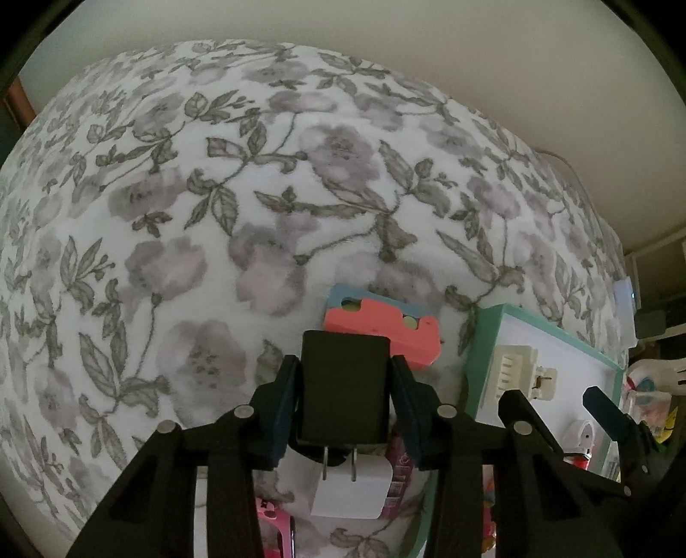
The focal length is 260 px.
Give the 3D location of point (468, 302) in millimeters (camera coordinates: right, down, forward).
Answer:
(97, 6, 186)

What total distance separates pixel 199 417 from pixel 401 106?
332 mm

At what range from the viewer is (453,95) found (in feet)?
0.846

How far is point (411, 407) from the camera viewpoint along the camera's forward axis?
0.271 ft

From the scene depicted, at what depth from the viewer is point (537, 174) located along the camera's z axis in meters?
0.253

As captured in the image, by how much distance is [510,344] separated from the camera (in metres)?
0.182

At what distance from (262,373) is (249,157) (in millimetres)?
161

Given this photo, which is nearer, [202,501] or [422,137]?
[202,501]

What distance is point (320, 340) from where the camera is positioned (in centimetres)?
11.9

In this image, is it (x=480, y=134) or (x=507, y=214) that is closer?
(x=507, y=214)

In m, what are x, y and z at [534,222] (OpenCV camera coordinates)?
(0.211, -0.079, 0.225)

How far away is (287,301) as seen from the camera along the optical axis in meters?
0.162

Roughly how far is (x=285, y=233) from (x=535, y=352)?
0.618ft

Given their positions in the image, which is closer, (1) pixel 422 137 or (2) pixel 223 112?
(2) pixel 223 112

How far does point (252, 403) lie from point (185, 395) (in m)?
0.089

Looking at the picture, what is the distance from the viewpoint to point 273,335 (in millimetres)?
156

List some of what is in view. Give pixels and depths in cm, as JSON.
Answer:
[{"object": "black charger", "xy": [343, 386], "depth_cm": 10.6}, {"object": "floral bedspread", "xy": [257, 172], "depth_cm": 17.8}]

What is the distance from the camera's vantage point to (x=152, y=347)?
0.139 metres
